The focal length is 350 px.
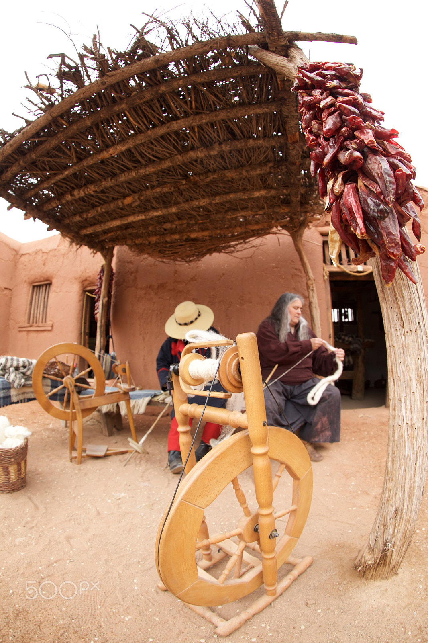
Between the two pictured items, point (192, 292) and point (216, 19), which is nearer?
point (216, 19)

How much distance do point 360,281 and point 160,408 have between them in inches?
205

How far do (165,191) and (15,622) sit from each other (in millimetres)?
3155

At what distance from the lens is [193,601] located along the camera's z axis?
49.9 inches

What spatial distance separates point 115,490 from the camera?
2783 millimetres

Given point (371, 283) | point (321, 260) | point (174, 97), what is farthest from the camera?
point (371, 283)

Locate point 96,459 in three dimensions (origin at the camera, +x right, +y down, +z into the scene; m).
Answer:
(-1.15, 1.35, 3.42)

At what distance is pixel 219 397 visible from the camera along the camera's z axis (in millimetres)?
1330

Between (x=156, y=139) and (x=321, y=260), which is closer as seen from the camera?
(x=156, y=139)

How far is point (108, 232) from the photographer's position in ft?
14.5

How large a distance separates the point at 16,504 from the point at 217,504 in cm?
143

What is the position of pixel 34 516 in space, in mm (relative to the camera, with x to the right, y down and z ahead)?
(-1216, 1319, 2359)

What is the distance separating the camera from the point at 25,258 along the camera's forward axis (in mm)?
7234

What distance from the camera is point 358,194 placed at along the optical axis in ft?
3.94

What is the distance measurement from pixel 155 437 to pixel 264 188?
2.96 metres

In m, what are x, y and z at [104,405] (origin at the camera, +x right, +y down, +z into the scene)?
(-1.27, 0.98, 4.06)

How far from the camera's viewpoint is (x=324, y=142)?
1327 mm

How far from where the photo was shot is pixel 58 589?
5.48 ft

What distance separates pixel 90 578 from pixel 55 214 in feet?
11.7

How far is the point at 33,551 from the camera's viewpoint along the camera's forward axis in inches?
78.0

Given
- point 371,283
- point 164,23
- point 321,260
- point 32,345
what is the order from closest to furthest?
point 164,23
point 321,260
point 32,345
point 371,283

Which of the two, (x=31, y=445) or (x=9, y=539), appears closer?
(x=9, y=539)

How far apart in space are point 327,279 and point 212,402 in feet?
8.18
